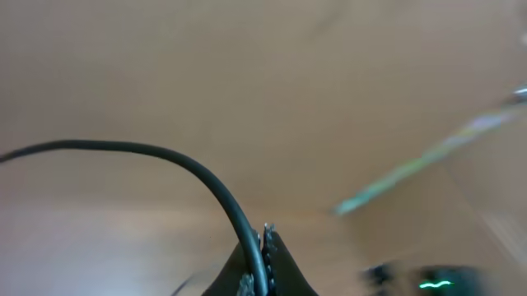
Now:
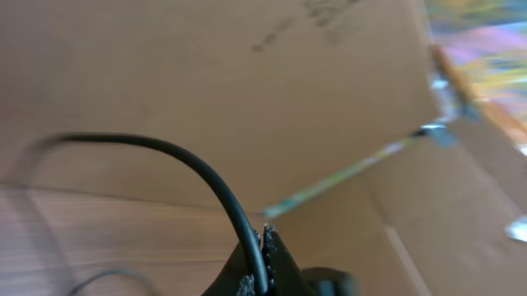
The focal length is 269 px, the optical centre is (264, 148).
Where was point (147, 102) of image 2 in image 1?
[210, 108]
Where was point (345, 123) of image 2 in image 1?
[421, 101]
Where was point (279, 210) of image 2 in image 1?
[353, 203]
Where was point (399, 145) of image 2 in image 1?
[492, 118]
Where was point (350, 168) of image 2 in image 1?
[430, 151]
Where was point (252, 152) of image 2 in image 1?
[318, 146]
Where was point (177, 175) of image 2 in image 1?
[246, 177]
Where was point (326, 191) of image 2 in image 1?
[404, 179]
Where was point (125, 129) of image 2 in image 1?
[193, 138]
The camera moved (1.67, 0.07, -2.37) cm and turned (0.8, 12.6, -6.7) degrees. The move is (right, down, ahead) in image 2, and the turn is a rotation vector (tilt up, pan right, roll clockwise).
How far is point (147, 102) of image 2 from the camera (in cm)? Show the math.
In image 1: (210, 108)
Lens distortion: small
Corrected for the turn = (210, 108) rotated by (-0.8, -12.6, 6.7) degrees = (150, 99)
Parallax in x = 150 − 147 = 3 px, too small to triangulate
Estimated depth ≈ 45.3 cm
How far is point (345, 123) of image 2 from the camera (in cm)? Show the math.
In image 1: (421, 101)
Lens distortion: small
Corrected for the turn = (421, 101) rotated by (-0.8, -12.6, 6.7) degrees = (353, 123)
Parallax in x = 353 − 345 = 8 px, too small to triangulate
Estimated depth ≈ 69.5 cm
